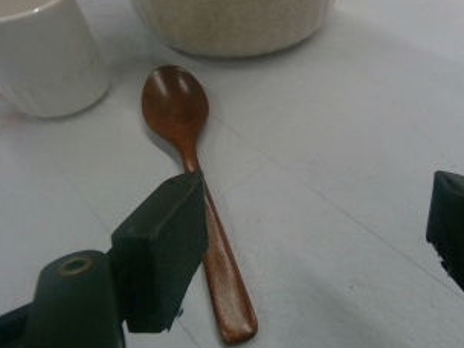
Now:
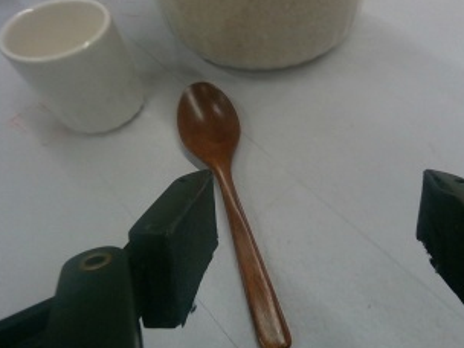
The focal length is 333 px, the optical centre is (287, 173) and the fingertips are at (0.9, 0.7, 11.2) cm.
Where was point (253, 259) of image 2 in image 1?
[216, 238]
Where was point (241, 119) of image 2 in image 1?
[211, 103]
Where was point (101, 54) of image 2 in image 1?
[55, 23]
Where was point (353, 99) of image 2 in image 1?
[330, 84]
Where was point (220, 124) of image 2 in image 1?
[188, 106]
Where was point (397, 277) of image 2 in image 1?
[383, 254]
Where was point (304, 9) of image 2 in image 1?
out of view
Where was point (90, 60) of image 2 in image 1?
[42, 28]
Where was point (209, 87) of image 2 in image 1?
[178, 70]
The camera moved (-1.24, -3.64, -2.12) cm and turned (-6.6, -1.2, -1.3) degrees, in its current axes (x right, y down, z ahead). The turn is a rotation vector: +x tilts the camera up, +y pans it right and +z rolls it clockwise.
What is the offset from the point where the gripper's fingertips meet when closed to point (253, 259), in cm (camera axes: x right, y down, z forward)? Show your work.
Match in image 1: (216, 238)
Lens distortion: small
Corrected for the turn = (216, 238) rotated by (6.6, 1.2, 1.3) degrees = (223, 197)
Shift in y = 197 - 259 = -62 px
Pixels from centre = 197 - 173 = 24 px
Depth = (focal length · move down - pixels from centre · move ahead) / shift = (333 · (-3.64) - 24 · (-2.12)) / (-62) = (-1212.12 - (-50.88)) / (-62) = -1161.24 / (-62) = 18.7 cm
Right of the camera = (x - centre x) · depth / focal length = (253 - 287) · 18.7 / 333 = -1.9 cm
Down from the camera = (y - centre y) · depth / focal length = (259 - 173) · 18.7 / 333 = 4.8 cm
Offset = (right, down, depth) - fingertips = (-1.9, 4.8, 18.7) - (0.9, 0.7, 11.2) = (-2.8, 4.1, 7.5) cm
Is that point where the fingertips would close? no
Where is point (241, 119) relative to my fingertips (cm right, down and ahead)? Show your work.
Match in image 1: (211, 103)
Lens distortion: small
Corrected for the turn = (211, 103) rotated by (6.6, 1.2, 1.3) degrees = (218, 60)
Shift in y = 60 - 119 = -59 px
Pixels from centre = 60 - 173 = -113 px
Depth = (focal length · move down - pixels from centre · move ahead) / shift = (333 · (-3.64) - (-113) · (-2.12)) / (-59) = (-1212.12 - 239.56) / (-59) = -1451.68 / (-59) = 24.6 cm
Right of the camera = (x - centre x) · depth / focal length = (241 - 287) · 24.6 / 333 = -3.4 cm
Down from the camera = (y - centre y) · depth / focal length = (119 - 173) · 24.6 / 333 = -4.0 cm
Offset = (right, down, depth) - fingertips = (-3.4, -4.0, 24.6) - (0.9, 0.7, 11.2) = (-4.3, -4.7, 13.4) cm
Is that point where the fingertips would close? no
